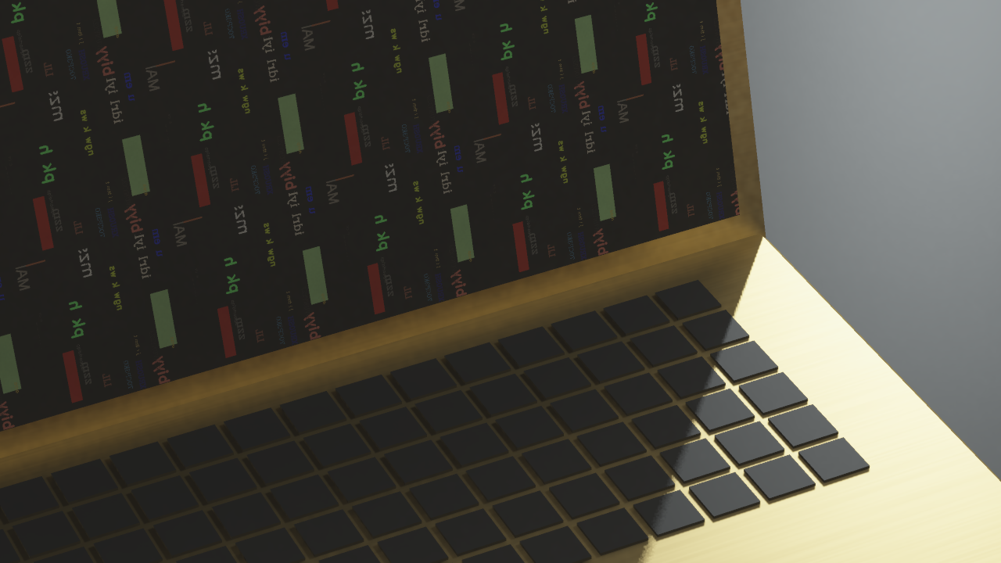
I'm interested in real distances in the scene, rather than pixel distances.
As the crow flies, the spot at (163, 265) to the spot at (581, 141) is 145 mm.
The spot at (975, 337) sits 1132 mm from the camera.
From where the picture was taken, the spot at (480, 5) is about 1093 mm away.
